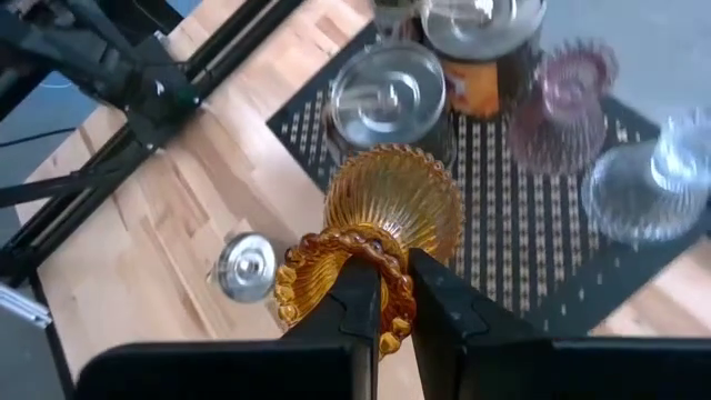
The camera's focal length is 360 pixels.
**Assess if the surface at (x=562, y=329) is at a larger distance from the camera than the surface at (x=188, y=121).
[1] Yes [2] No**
2

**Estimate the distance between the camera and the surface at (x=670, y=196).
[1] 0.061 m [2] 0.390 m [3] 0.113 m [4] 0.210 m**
4

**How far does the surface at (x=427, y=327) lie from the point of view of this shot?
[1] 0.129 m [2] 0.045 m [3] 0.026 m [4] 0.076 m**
4

